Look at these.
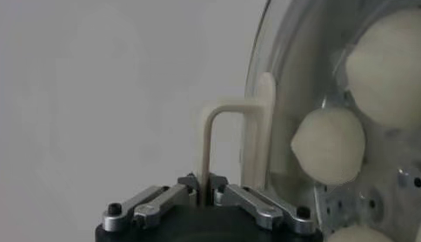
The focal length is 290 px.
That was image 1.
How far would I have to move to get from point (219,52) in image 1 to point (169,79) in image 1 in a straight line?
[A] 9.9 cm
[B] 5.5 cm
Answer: A
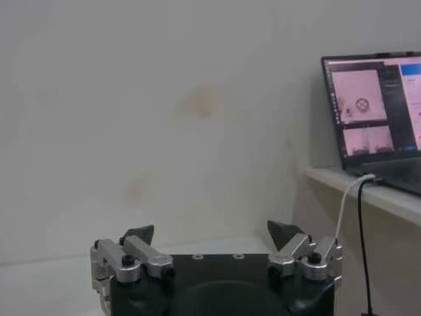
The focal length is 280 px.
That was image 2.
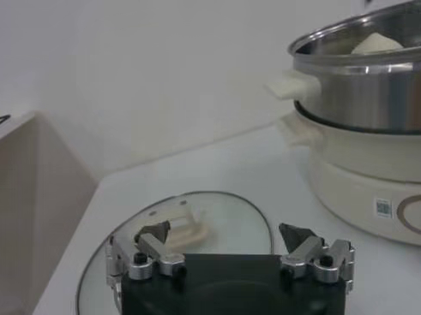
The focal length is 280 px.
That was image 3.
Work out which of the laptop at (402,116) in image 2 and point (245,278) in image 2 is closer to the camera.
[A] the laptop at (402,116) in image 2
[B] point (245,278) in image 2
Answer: B
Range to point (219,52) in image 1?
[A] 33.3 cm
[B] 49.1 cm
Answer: B
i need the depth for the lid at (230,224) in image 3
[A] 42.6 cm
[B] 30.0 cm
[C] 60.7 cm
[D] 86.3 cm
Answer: A
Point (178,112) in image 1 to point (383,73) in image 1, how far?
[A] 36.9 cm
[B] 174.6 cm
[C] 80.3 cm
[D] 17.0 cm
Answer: A
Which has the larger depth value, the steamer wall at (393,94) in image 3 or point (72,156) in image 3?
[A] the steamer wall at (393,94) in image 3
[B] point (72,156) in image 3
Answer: B
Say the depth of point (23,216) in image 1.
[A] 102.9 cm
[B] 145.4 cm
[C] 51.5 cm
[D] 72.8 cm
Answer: C
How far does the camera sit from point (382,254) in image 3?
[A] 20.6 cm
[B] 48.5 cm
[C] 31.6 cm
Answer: C
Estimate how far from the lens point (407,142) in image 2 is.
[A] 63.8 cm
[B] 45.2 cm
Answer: A
